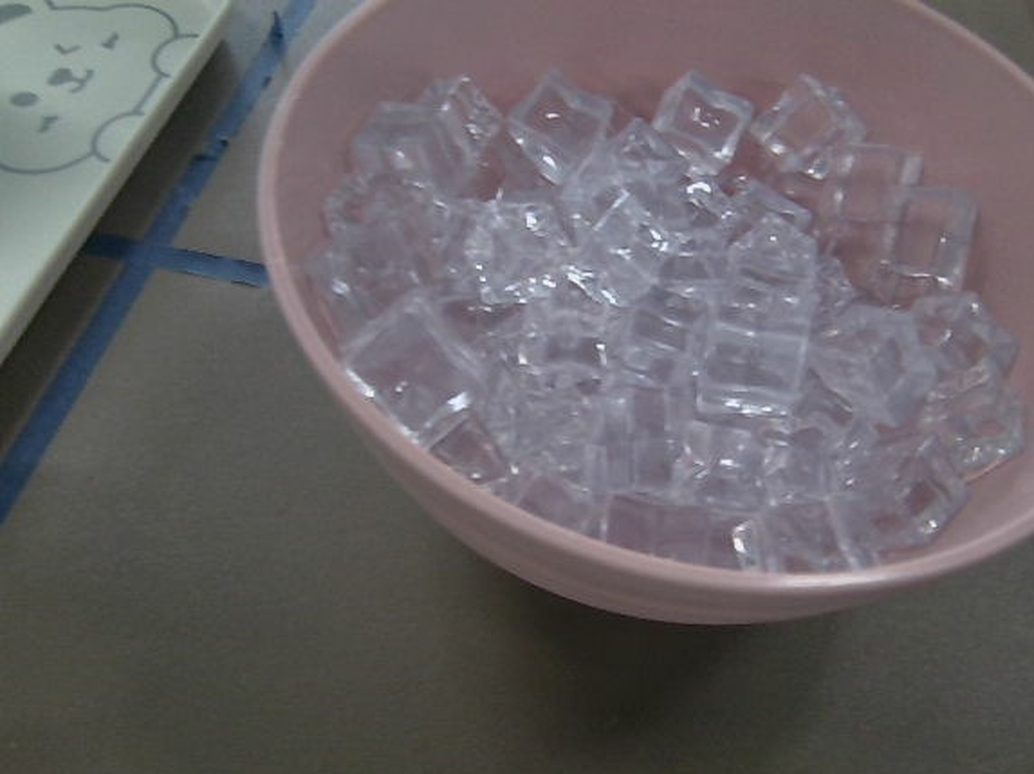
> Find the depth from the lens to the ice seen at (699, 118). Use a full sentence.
The ice seen at (699, 118) appears at a camera distance of 25.6 centimeters.
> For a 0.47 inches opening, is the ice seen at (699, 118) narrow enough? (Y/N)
N
